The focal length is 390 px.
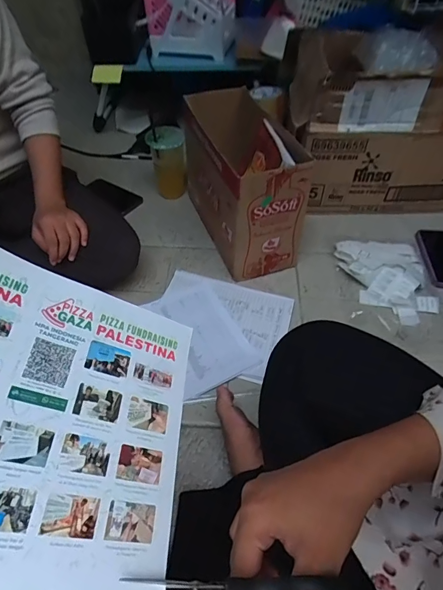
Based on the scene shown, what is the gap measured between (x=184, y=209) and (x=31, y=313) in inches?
28.72

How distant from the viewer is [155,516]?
21.5 centimetres

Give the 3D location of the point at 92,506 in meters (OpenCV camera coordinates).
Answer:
(-0.066, 0.109, 0.201)

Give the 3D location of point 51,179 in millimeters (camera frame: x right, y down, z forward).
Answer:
(-293, -200, 677)

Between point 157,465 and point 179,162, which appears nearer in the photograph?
point 157,465

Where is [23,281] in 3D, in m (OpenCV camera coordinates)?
(-0.112, -0.008, 0.222)

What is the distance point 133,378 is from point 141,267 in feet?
1.852

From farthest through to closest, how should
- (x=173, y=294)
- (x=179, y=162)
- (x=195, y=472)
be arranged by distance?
(x=179, y=162) > (x=173, y=294) > (x=195, y=472)

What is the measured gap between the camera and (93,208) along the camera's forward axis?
0.698m

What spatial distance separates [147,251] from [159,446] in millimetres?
624

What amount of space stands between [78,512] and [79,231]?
0.525 metres

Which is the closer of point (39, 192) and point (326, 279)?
point (39, 192)

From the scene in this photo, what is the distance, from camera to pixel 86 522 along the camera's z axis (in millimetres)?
197

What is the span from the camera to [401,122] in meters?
0.771

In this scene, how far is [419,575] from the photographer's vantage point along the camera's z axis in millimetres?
350

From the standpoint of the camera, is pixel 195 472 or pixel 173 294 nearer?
pixel 195 472

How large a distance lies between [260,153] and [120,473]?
0.633 m

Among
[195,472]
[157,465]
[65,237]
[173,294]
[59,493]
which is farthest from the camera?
[173,294]

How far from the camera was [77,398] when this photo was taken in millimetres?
218

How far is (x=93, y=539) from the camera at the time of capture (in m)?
0.195

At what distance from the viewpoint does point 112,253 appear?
0.679 meters

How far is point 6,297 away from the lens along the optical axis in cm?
21.3

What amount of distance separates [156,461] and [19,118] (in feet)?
2.141
